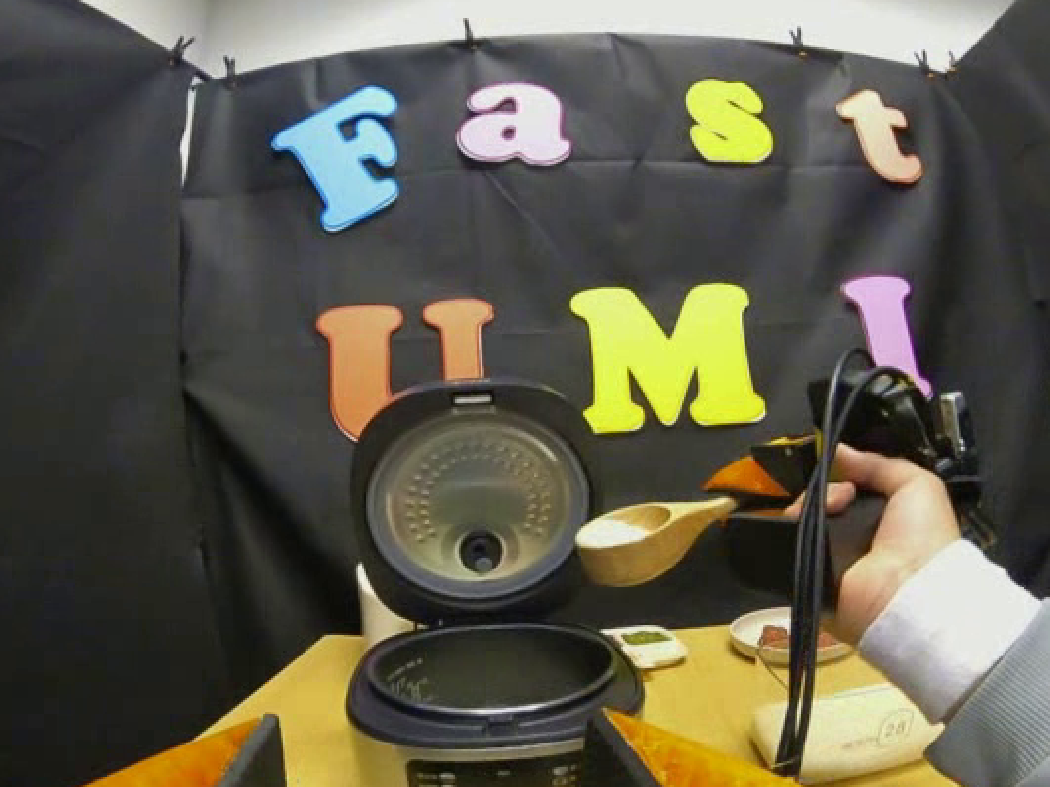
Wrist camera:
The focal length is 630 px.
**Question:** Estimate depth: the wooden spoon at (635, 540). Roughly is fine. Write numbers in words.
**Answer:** four hundred twenty-six millimetres

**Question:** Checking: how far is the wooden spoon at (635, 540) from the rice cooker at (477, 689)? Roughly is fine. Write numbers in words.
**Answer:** two hundred forty-six millimetres

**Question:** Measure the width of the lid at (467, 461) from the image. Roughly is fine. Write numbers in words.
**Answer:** two hundred twenty-three millimetres

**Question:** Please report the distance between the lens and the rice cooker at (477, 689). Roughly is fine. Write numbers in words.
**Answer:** five hundred fifty-four millimetres

